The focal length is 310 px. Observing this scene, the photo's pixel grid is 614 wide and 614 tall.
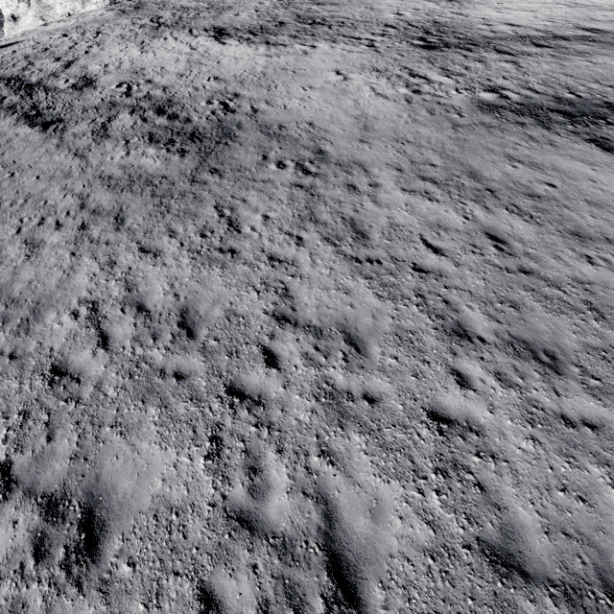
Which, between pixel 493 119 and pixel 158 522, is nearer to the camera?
pixel 158 522

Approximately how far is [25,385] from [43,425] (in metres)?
1.25

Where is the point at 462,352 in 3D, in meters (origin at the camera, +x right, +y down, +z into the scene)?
(3.49, 1.02, 6.87)

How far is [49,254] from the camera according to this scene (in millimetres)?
9492

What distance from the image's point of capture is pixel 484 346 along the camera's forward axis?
6.95 meters

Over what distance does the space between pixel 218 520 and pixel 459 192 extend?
11795 millimetres

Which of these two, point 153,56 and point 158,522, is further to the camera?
point 153,56

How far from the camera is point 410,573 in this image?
4570 mm

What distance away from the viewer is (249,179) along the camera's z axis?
39.2 ft

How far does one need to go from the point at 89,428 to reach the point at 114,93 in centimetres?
2181

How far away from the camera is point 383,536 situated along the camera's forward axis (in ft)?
15.9

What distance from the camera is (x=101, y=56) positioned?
82.6 ft

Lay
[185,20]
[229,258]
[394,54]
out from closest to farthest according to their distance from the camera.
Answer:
[229,258] < [394,54] < [185,20]

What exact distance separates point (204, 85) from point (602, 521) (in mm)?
25354

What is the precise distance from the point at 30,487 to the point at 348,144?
1486 cm

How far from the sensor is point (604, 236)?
9172 mm

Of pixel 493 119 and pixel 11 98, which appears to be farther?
pixel 11 98

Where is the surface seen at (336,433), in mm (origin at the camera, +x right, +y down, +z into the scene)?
(559, 2411, 5867)

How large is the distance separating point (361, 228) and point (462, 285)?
3.49 meters

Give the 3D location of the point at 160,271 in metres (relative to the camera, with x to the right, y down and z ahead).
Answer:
(-4.21, -1.01, 8.84)

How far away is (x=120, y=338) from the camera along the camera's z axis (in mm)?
7426

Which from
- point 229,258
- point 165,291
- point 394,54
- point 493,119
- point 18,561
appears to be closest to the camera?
point 18,561

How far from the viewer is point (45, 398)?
6508 mm
